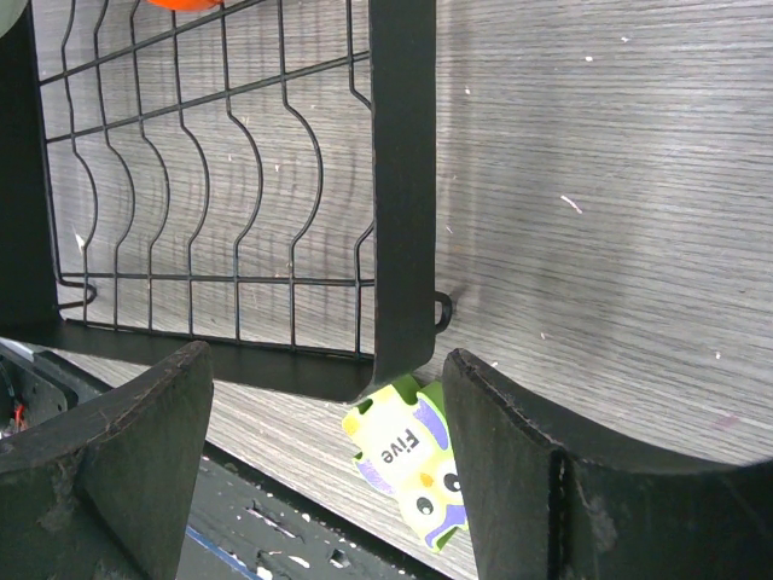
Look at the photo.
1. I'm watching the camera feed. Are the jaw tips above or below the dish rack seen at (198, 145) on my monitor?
Below.
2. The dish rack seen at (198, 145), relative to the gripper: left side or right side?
Left.
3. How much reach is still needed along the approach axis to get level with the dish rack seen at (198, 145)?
About 17.4 centimeters.
